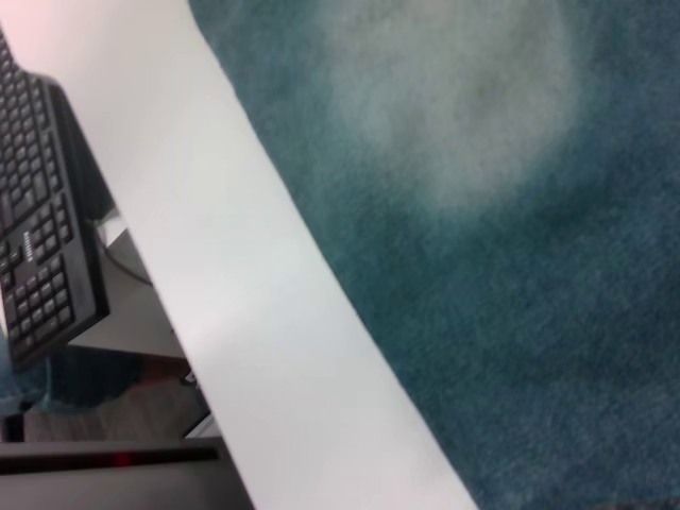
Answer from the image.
distance the black keyboard at (43,214) to the spot at (350,175) - 19.9 inches.
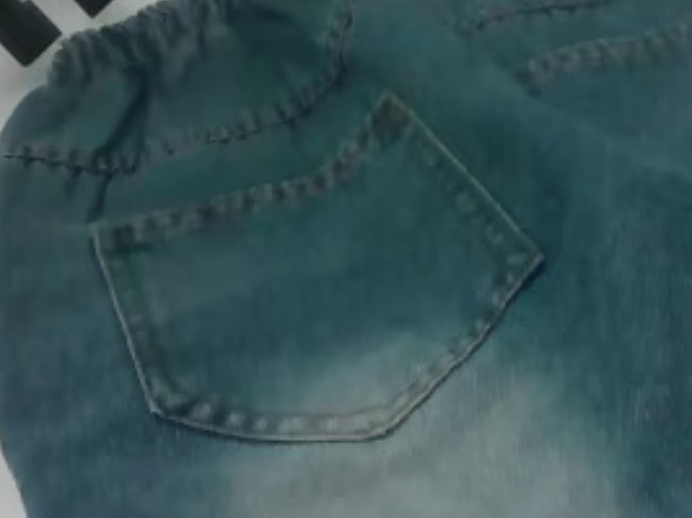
distance the spot at (415,229) to the spot at (255,120) - 3.9 inches.
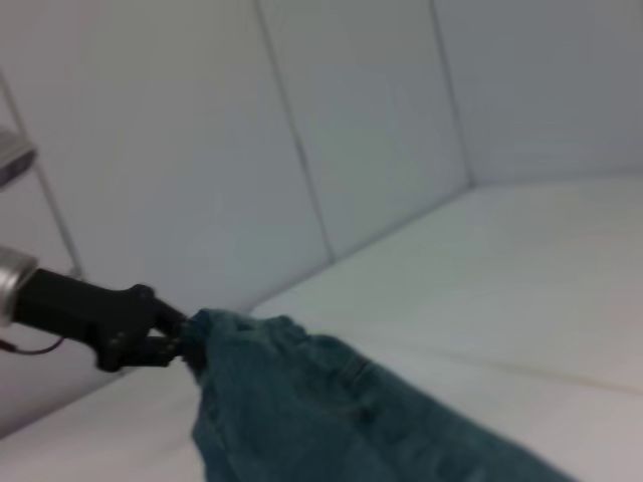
distance the spot at (212,173) to the panelled wall at (352,130) - 10.7 inches.
